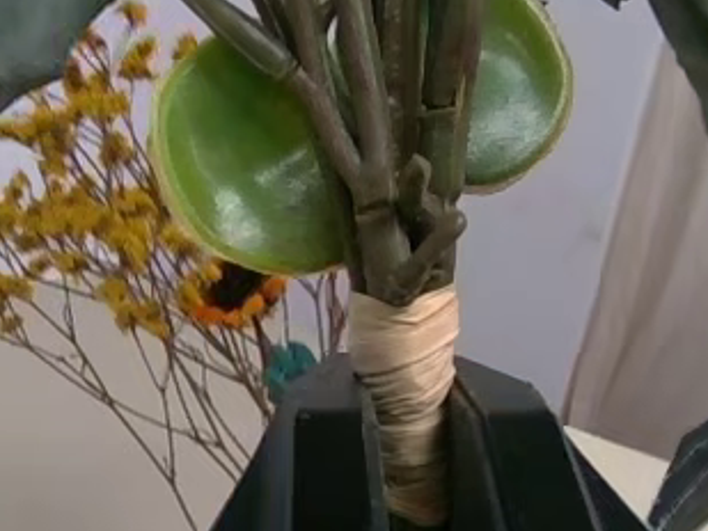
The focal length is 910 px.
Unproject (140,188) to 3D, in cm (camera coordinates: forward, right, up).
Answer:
(25.7, -6.1, 2.2)

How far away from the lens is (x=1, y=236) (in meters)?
0.265

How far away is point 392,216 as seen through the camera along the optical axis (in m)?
0.087

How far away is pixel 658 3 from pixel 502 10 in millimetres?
31

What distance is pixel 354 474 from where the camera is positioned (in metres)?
0.076

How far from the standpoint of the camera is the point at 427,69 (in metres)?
0.088

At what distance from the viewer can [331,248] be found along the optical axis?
0.298 ft

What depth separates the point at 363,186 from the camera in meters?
0.086

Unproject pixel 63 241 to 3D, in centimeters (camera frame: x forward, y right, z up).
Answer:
(26.5, -8.7, 0.7)

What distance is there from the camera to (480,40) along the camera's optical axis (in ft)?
0.291

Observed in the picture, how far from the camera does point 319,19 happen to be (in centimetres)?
8.8

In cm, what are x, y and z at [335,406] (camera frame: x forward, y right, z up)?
(8.7, -0.2, -1.4)

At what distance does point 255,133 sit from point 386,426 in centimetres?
3.2

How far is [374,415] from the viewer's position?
0.285 feet
